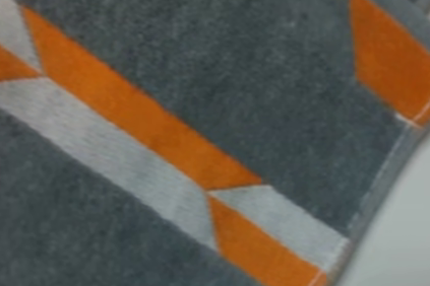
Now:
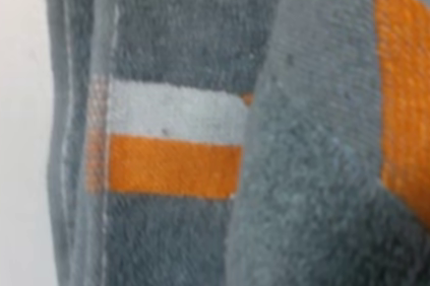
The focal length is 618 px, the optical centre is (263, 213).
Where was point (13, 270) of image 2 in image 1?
out of view
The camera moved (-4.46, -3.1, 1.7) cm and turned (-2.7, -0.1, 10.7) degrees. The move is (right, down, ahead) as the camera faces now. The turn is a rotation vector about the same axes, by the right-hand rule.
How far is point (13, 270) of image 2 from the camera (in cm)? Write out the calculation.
In image 1: out of view, so can't triangulate
Estimated depth ~ 18.2 cm
